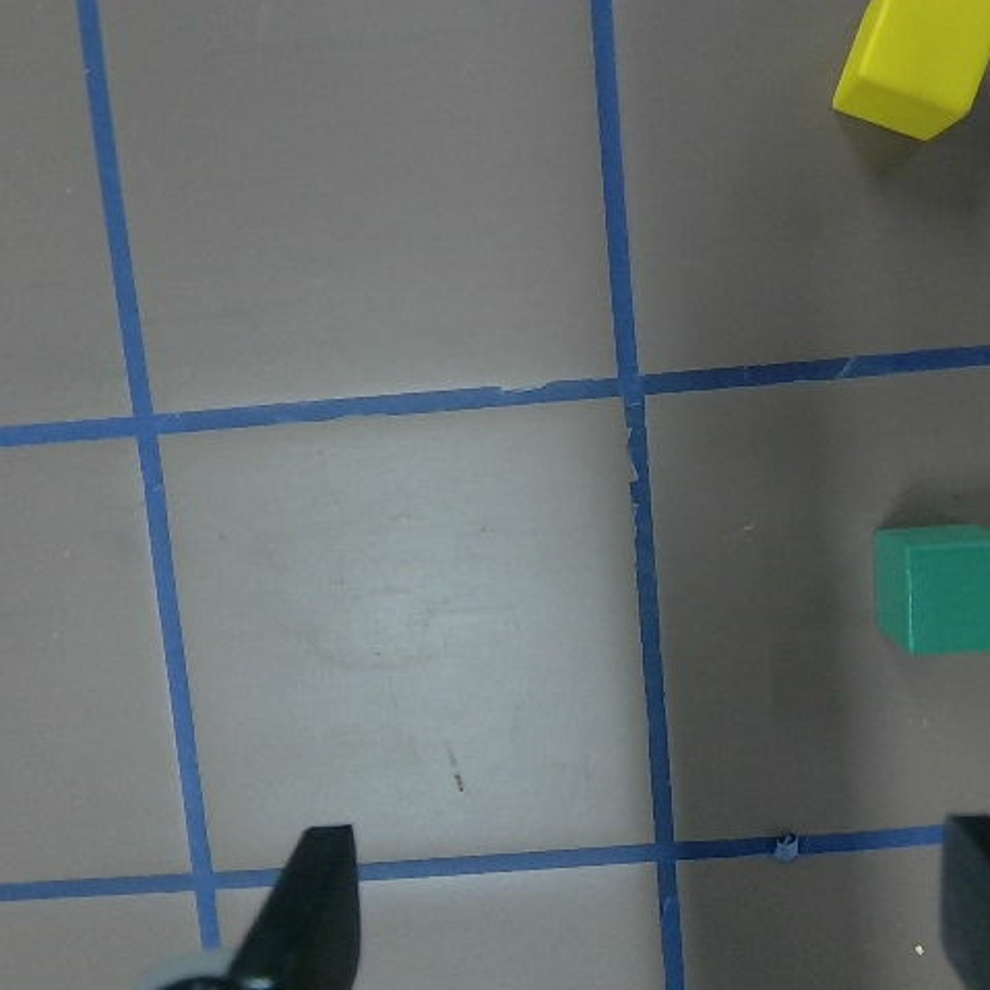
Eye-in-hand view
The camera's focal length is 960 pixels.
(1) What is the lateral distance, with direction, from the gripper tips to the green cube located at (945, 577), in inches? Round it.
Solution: Something like 6 in to the right.
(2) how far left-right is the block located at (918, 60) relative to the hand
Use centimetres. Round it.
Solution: 13 cm to the right.
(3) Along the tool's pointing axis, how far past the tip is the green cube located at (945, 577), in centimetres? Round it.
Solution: 26 cm forward.
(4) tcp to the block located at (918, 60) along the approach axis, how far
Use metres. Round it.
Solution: About 0.26 m.
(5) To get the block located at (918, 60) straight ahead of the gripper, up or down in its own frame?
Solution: You'd move up.
